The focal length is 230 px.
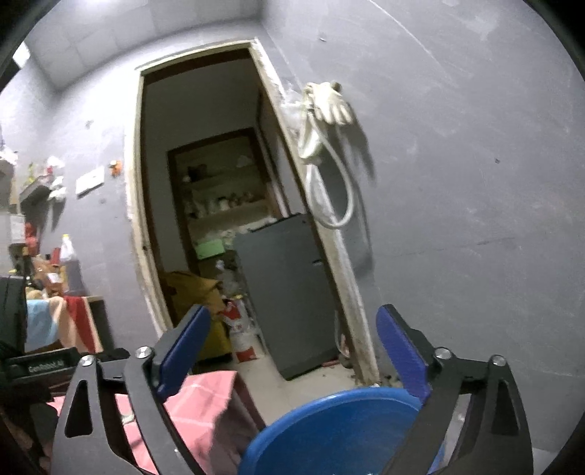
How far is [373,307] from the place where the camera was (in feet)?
2.675

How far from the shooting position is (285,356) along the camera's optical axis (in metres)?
1.096

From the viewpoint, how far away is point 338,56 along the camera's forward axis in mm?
540

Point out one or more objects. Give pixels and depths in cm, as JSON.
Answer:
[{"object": "bucket", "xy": [336, 431], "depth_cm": 29.1}, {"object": "grey cabinet", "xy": [289, 292], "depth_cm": 114.4}, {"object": "open doorway", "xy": [205, 205], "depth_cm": 201.2}]

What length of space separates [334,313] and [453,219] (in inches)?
35.41

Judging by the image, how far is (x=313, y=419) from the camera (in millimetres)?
295

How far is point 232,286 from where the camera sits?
1702 mm

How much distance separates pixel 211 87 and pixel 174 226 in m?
1.270

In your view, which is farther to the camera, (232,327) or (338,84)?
(232,327)

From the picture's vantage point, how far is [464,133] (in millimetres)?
299

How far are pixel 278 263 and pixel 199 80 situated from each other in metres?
1.496

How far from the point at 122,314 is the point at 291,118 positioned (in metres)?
1.001

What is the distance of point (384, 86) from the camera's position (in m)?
0.447

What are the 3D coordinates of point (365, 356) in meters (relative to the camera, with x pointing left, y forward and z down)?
(-0.311, 0.810, 0.468)

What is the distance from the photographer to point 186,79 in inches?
47.28

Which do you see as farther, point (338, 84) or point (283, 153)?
point (283, 153)

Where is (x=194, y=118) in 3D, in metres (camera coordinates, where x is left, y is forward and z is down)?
(0.888, 1.715, -1.168)

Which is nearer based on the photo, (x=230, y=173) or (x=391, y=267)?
(x=391, y=267)
